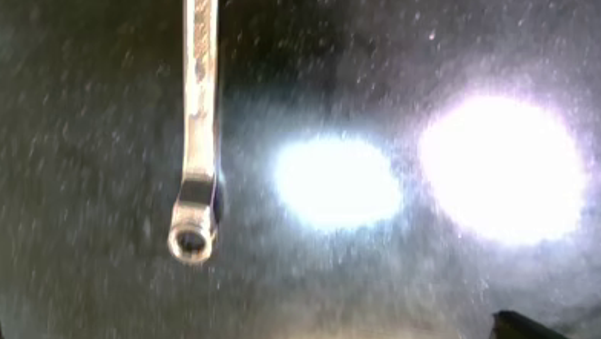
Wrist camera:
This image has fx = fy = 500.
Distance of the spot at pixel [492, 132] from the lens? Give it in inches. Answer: 7.3 in, roughly.
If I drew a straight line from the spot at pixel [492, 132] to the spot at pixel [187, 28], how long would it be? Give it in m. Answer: It comes to 0.115 m.
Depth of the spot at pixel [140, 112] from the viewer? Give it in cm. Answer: Maybe 18.7 cm.
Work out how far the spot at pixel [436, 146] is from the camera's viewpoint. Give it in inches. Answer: I'd say 7.4 in.
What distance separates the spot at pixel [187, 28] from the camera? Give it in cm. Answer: 17.4 cm from the camera.
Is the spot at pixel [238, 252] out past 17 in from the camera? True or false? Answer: false
